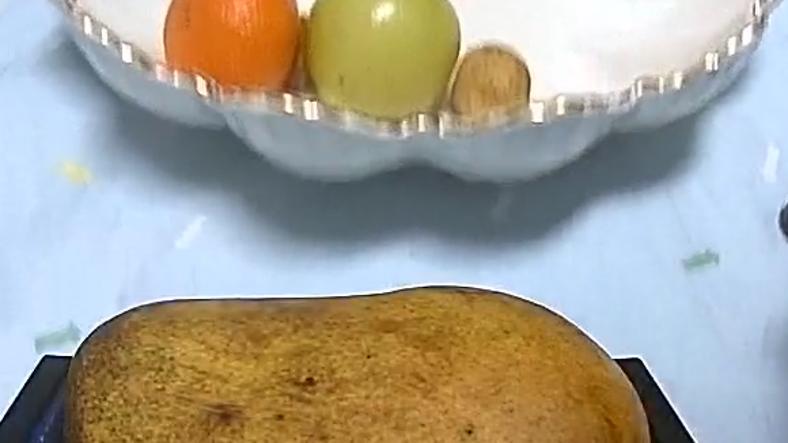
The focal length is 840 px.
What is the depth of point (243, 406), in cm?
9.0
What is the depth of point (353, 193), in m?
0.259
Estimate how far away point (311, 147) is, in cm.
20.4
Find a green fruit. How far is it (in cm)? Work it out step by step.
Location: (383, 41)
Edge pixels: (309, 24), (455, 61)
Span in pixels = sqrt((455 - 309)^2 + (61 - 24)^2) = 151 px
Actual span: about 4.5 cm
Depth = focal length * actual span / span in pixels = 840 * 4.5 / 151 = 25.0 cm
